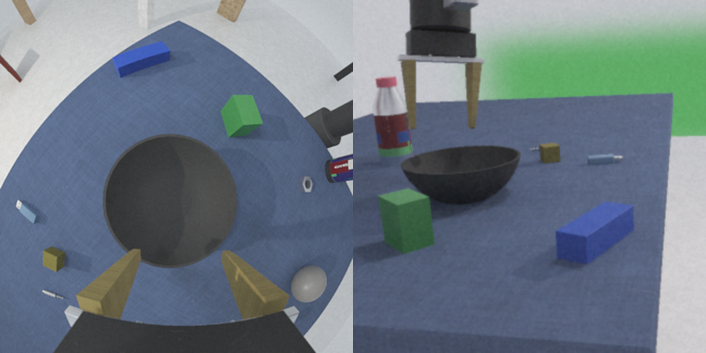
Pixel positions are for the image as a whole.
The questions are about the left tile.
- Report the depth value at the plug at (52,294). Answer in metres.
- about 0.160 m
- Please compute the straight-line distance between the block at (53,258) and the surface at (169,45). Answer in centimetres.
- about 37.5 cm
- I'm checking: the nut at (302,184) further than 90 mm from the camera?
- yes
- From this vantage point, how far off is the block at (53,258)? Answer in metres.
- about 0.156 m
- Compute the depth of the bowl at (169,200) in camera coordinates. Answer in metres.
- about 0.202 m
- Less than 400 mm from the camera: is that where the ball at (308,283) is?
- yes
